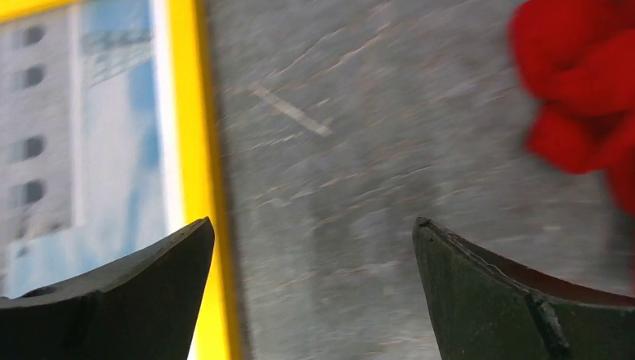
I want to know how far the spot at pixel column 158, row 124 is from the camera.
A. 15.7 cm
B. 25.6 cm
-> B. 25.6 cm
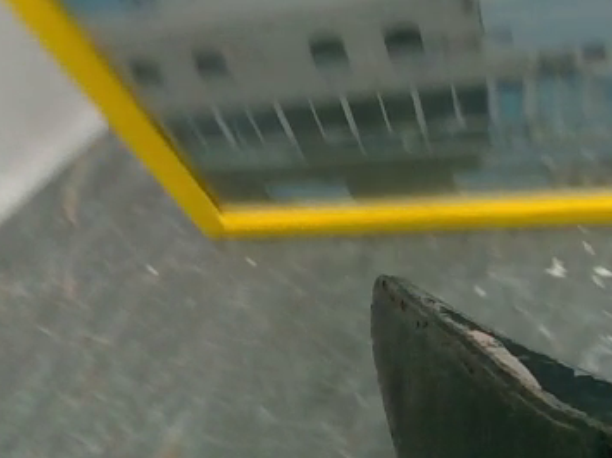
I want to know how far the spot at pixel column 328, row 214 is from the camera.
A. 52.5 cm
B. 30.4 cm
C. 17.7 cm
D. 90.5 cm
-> A. 52.5 cm
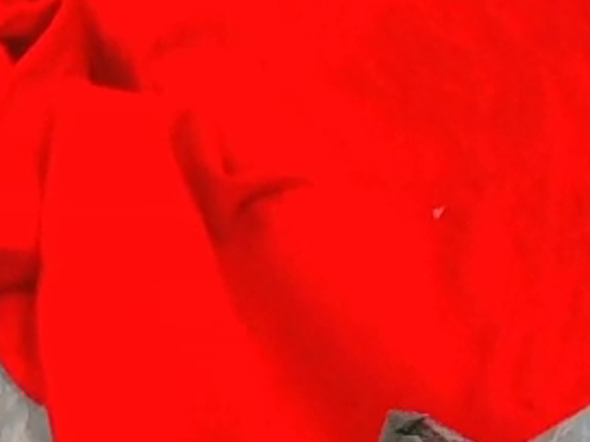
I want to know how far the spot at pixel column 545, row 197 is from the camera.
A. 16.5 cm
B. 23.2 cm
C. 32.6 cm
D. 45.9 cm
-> B. 23.2 cm
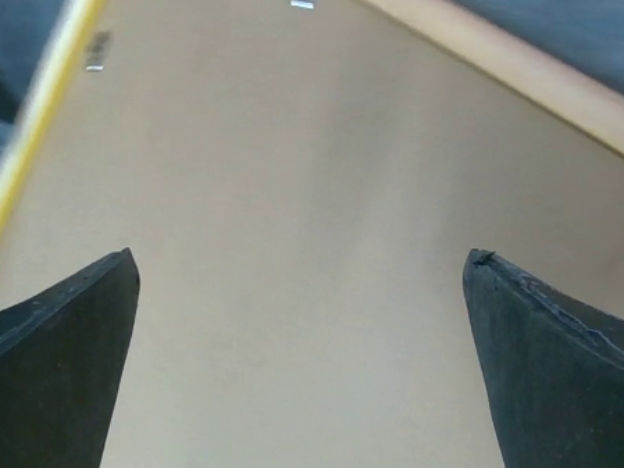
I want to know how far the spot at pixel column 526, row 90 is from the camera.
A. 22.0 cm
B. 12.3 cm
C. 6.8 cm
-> A. 22.0 cm
